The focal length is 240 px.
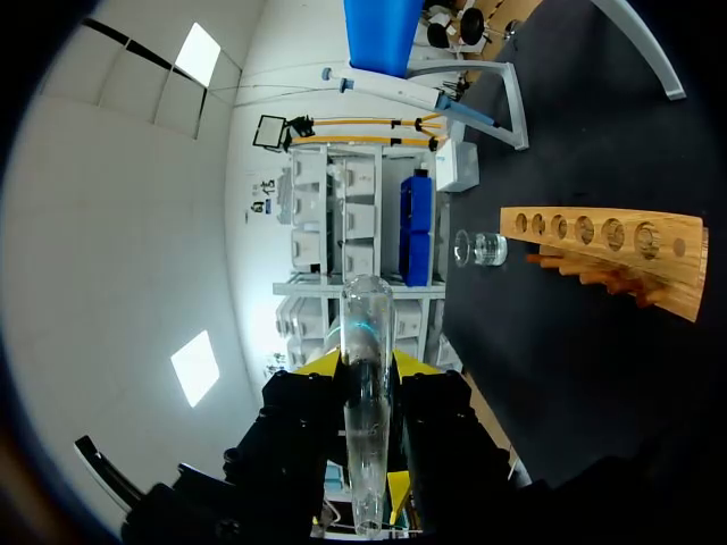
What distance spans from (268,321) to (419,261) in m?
1.859

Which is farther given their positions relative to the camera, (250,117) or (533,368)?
(250,117)

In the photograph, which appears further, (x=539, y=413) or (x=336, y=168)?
(x=336, y=168)

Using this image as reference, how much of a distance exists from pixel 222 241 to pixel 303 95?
1.845 meters

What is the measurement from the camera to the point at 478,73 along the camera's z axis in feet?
5.028

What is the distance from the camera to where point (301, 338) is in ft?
6.654

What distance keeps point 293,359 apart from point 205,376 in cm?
100.2

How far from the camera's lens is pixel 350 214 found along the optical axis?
5.589ft

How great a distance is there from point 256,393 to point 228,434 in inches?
33.17

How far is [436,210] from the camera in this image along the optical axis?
6.841 feet

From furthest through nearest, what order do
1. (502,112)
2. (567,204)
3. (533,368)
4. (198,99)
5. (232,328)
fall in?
(232,328), (198,99), (502,112), (533,368), (567,204)

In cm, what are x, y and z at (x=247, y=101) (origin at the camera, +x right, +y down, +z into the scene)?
(-142.0, -191.1, 205.9)

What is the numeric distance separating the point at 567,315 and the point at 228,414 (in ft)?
10.705

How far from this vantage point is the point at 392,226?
235.0 centimetres

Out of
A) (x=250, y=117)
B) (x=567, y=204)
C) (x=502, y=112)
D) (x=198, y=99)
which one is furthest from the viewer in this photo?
(x=250, y=117)

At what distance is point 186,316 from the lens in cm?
171.9

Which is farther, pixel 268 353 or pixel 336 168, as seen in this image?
pixel 268 353

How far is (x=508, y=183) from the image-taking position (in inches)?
13.88

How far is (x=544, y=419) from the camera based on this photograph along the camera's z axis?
0.684 ft

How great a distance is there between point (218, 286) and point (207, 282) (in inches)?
8.68

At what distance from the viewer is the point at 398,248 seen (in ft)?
7.851

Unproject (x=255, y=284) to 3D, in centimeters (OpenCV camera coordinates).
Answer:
(-127.2, 22.0, 247.8)

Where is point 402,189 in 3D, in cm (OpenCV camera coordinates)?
(31.9, -70.6, 214.4)
